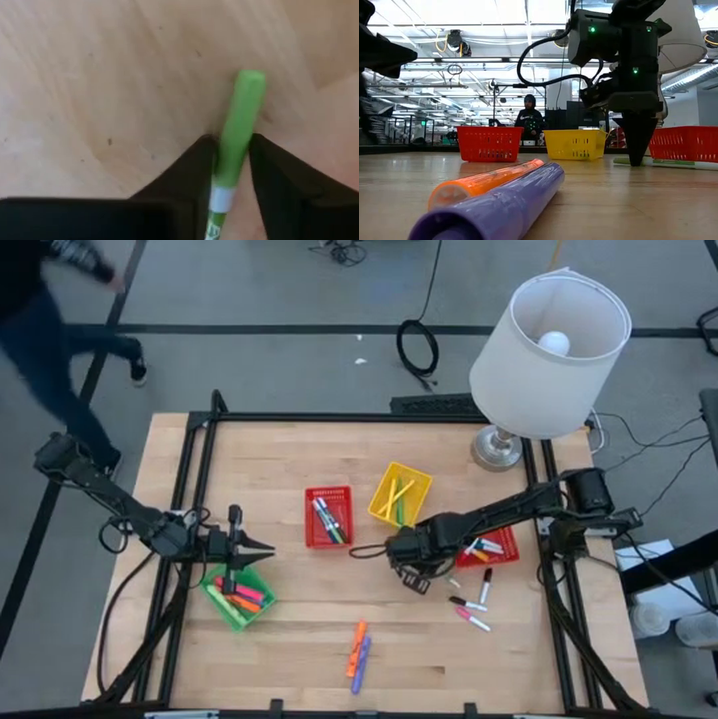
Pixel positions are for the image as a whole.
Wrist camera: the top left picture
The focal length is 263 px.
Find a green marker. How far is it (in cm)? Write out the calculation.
Pixel: (239, 118)
Endpoints: (217, 153), (244, 160)
Apparent span = sqrt((244 - 217)^2 + (160 - 153)^2) = 28 px
Actual span ≈ 1.0 cm
Distance from the camera = focal length * actual span / apparent span = 263 * 1.0 / 28 = 9.4 cm
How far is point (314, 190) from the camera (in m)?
0.061
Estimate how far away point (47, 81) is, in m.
0.089
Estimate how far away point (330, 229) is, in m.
0.049
